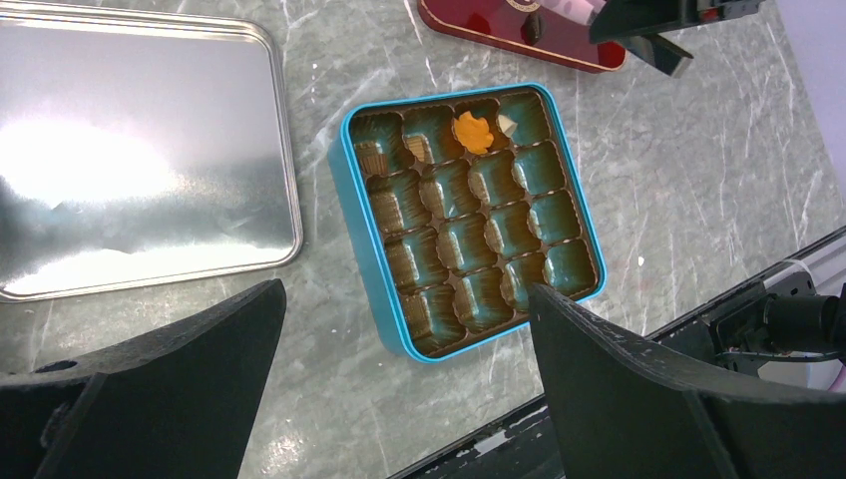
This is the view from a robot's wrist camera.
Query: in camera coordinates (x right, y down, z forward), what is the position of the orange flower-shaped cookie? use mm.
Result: (43, -87, 351)
